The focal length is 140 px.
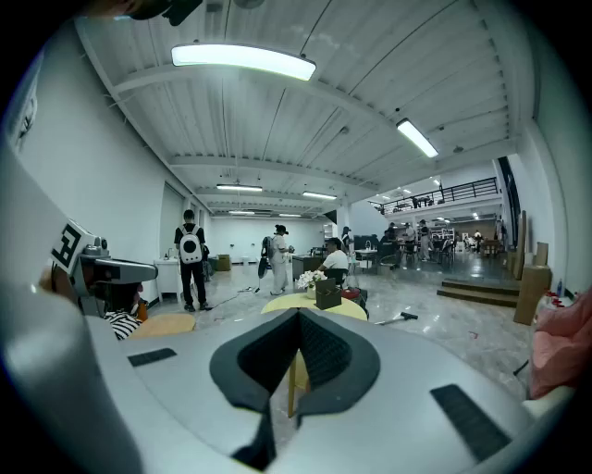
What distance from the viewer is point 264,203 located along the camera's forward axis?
519.8 centimetres

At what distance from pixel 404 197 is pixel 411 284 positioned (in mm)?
3121

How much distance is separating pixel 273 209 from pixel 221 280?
3147 mm

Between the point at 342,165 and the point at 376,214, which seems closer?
the point at 342,165

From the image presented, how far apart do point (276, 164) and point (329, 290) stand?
2.875 meters

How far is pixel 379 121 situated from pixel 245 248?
5.446 m

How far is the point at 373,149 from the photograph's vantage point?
2.292 meters

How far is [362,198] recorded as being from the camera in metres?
4.474

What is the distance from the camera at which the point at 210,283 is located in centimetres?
342.7

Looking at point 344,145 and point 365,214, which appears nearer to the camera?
point 344,145

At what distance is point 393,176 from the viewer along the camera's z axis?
3.292 metres

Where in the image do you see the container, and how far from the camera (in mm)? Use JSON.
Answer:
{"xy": [326, 294], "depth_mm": 808}

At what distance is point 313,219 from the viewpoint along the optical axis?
5854mm

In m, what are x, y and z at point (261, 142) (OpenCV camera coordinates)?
(-0.664, -1.727, 2.156)

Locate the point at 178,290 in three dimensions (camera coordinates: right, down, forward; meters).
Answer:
(-2.315, 0.989, 2.132)

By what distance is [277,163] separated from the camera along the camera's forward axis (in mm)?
2846

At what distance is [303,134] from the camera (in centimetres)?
202.3

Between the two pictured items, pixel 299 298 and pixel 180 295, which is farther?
pixel 180 295
